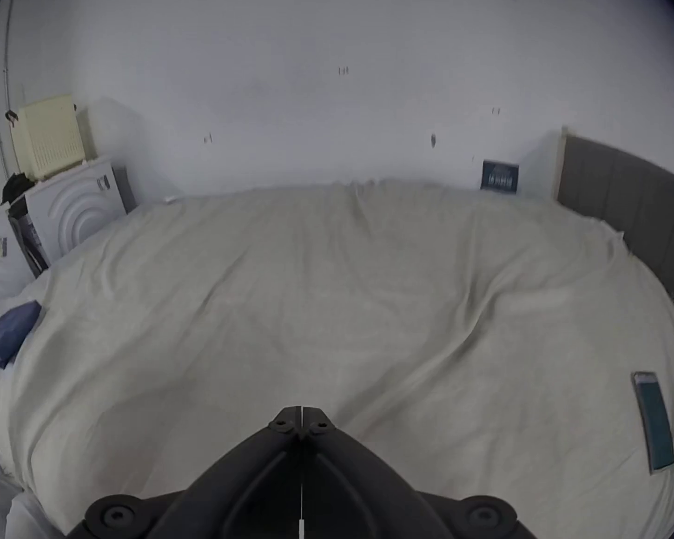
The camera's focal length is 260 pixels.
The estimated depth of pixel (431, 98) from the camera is 869 mm.
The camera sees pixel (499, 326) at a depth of 320 mm.
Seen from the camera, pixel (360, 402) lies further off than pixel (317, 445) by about 179 mm.
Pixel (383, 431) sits 220 mm from the camera.
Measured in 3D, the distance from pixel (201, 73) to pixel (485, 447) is 1461 mm.
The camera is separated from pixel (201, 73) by 877 mm.
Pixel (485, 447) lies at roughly 192 mm from the camera.
